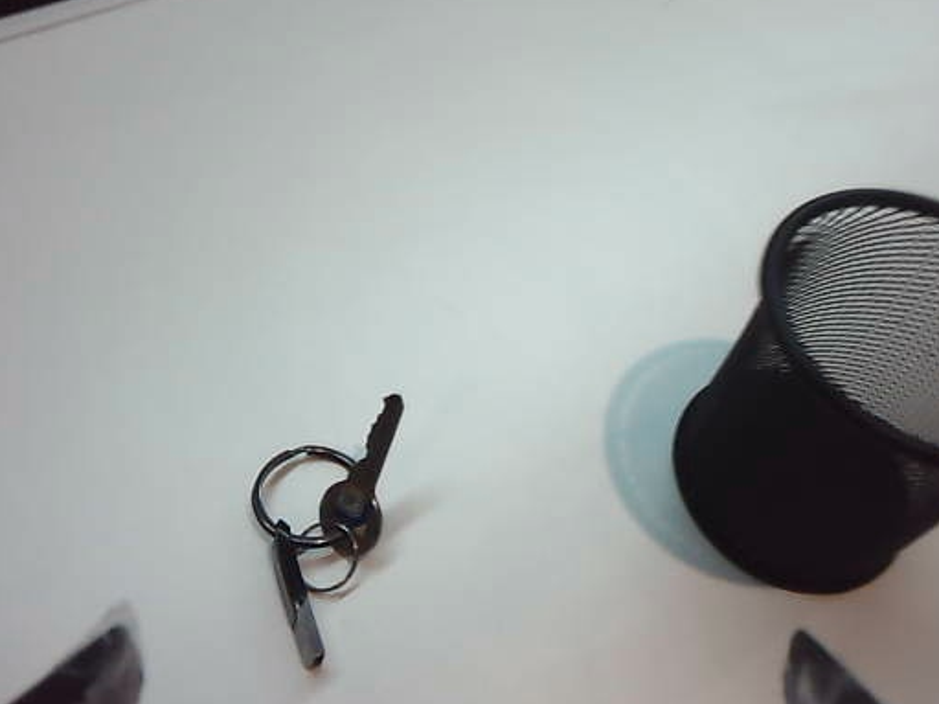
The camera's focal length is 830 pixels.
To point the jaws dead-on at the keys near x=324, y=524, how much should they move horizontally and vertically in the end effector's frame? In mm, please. 57 millimeters to the left / 97 millimeters down
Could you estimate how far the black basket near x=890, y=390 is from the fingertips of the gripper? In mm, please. 222 millimeters
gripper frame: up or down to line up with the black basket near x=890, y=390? Down
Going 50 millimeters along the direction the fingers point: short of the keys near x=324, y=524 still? Yes
